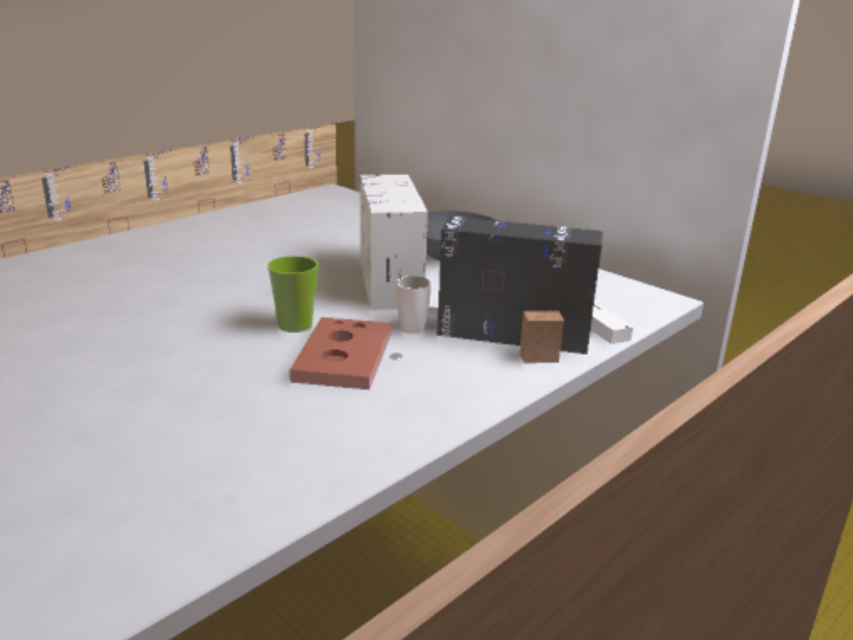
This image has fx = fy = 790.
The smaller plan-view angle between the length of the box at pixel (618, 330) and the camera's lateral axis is 66°.
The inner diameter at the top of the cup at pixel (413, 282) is 5 cm.
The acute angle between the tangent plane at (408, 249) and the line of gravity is 0°.
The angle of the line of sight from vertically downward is 65°.
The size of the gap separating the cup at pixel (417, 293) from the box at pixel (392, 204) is 4 cm.
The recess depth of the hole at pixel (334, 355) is 1 cm.
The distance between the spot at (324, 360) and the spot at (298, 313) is 11 cm.
